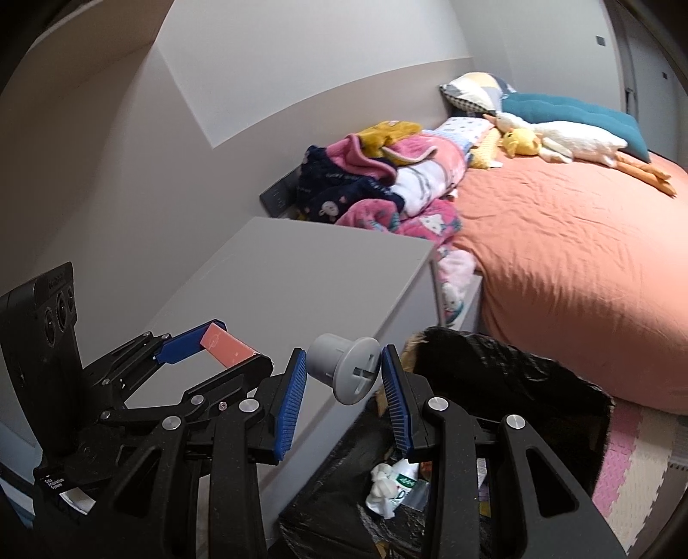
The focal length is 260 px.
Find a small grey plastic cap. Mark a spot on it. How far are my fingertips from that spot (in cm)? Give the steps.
Where the fingertips would meet: pixel (346, 362), depth ≈ 12.9 cm
Small grey plastic cap: pixel (347, 365), depth ≈ 10.7 cm
Ahead = object depth − fingertip depth = 10.7 − 12.9 = -2.2 cm
Right of the fingertips ≈ 0.0 cm
Down from the fingertips ≈ -0.5 cm
Straight-line distance = √(ahead² + right² + down²) = √((-2.2)² + 0.0² + (-0.5)²) = 2.3 cm
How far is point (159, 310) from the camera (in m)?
0.520
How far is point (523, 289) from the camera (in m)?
0.598
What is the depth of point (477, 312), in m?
0.714
